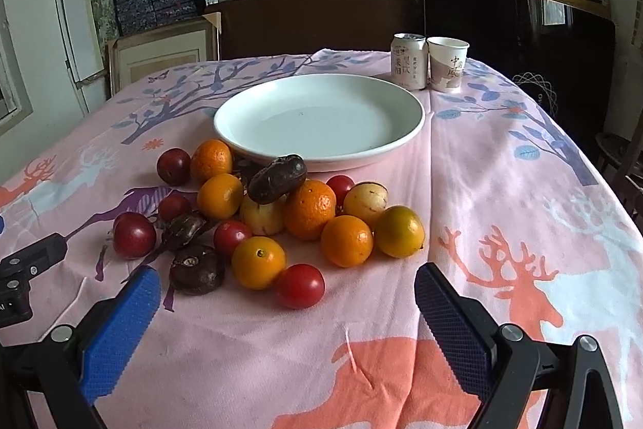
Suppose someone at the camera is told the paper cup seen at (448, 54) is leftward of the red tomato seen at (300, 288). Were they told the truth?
No
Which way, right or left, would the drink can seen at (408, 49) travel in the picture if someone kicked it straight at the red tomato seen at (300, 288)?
Left
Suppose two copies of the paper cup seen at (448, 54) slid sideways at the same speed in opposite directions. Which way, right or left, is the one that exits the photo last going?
Left
